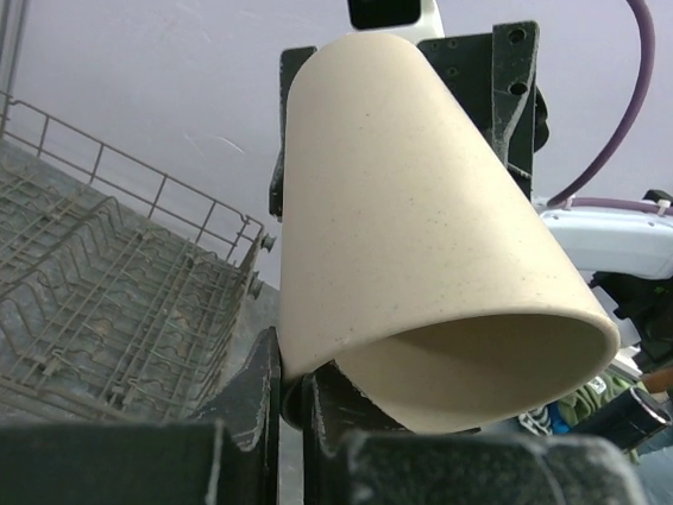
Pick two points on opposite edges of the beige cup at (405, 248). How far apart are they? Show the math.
Physical span ≈ 7.8 cm
Endpoints: (279, 337), (509, 176)
Span in pixels = √((509 − 279)² + (337 − 176)²) = 281 px
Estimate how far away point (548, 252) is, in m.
0.107
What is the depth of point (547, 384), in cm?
13.8
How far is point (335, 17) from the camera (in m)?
0.647
